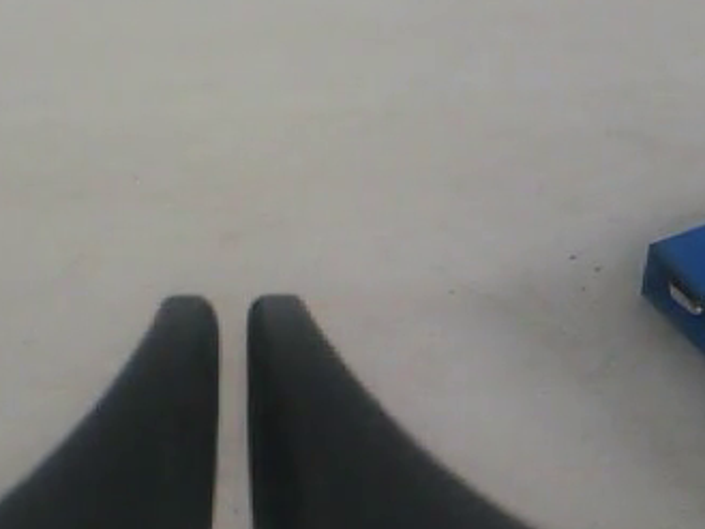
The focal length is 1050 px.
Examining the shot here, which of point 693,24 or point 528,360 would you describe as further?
point 693,24

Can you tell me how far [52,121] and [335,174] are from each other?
0.417ft

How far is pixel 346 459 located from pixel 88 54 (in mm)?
431

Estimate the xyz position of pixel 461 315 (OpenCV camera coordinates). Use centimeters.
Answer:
(3.6, 1.6, 36.0)

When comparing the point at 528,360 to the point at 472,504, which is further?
the point at 528,360

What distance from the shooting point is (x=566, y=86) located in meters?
0.464

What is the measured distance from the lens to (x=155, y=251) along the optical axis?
38.1cm

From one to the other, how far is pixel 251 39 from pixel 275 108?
5.9 cm

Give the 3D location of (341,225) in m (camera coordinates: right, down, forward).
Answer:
(-0.004, -0.014, 0.392)

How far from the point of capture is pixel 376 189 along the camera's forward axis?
408mm

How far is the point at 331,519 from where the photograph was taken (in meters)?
0.073

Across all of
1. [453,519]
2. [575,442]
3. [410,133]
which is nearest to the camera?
[453,519]

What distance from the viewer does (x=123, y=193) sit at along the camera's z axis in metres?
0.404

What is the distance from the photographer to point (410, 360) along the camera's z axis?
0.345 metres

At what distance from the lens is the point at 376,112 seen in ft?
1.466

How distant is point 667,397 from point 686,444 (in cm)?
1.7

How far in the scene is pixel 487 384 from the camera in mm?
339

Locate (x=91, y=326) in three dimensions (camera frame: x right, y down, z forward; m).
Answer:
(-0.088, 0.021, 0.352)

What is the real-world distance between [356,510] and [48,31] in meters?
0.466

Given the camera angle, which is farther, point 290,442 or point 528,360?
point 528,360

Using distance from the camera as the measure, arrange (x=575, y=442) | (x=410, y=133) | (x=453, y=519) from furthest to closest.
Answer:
1. (x=410, y=133)
2. (x=575, y=442)
3. (x=453, y=519)

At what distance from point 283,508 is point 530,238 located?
31.2 cm

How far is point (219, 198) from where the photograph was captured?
40.4 centimetres
